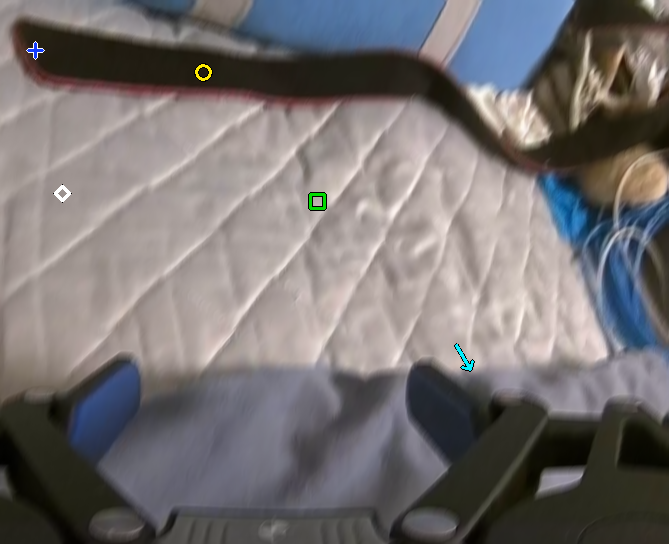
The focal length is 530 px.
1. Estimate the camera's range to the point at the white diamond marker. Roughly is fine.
24 centimetres
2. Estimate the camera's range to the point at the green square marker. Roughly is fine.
35 centimetres
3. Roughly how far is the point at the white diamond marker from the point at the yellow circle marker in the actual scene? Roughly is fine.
15 centimetres
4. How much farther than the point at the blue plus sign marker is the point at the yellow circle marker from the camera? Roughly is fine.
8 centimetres
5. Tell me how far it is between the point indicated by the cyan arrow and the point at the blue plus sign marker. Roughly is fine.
33 centimetres
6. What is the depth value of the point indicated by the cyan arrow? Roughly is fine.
33 centimetres
